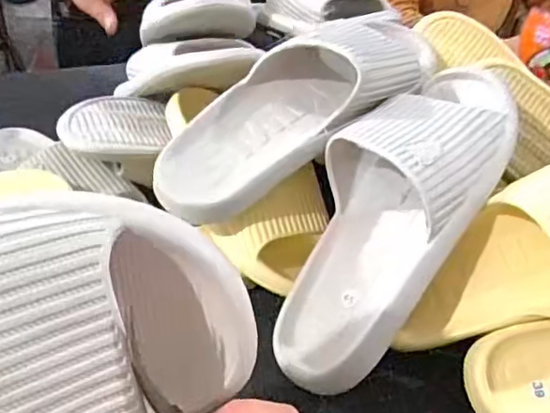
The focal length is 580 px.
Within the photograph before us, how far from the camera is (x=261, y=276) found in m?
0.469

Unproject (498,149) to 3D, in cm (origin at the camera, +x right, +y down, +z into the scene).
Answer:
(16.3, -4.1, 42.6)

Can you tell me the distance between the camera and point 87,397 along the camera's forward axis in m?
0.220

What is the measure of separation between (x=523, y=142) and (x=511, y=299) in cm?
18.3

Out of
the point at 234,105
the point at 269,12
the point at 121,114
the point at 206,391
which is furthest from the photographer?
the point at 269,12

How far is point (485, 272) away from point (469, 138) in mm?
101

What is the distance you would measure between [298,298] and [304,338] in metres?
0.033

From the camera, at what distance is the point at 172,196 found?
1.482ft

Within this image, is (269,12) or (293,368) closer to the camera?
(293,368)

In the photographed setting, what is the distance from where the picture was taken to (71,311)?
0.220 m

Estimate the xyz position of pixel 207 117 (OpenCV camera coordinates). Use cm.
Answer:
(-5.8, -7.7, 50.6)

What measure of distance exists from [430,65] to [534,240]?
20.9cm

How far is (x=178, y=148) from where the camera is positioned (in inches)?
19.00

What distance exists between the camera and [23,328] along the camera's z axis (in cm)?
20.9

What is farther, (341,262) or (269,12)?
(269,12)

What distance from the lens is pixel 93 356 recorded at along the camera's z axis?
223 millimetres

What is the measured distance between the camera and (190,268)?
0.851ft

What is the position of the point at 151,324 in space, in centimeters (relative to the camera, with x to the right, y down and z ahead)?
(-5.5, 5.2, 26.0)

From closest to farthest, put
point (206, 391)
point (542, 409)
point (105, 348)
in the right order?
1. point (105, 348)
2. point (206, 391)
3. point (542, 409)

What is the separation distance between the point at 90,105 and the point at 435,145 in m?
0.341

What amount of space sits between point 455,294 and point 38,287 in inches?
12.52

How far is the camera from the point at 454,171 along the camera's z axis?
1.334 feet

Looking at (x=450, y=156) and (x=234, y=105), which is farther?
(x=234, y=105)
